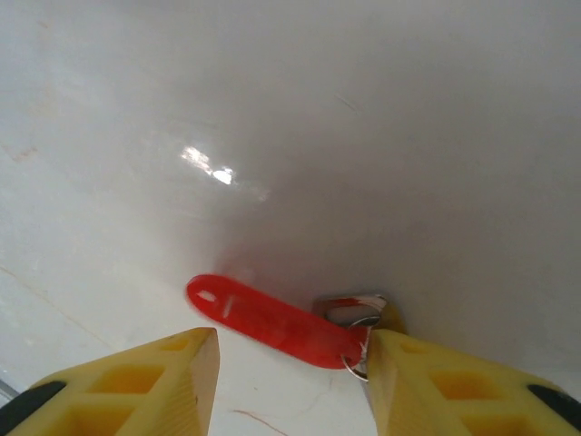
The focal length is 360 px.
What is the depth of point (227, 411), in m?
0.121
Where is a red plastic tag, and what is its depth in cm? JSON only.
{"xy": [257, 315], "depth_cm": 9.4}
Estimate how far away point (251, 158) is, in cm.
8.8
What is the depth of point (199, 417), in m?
0.076
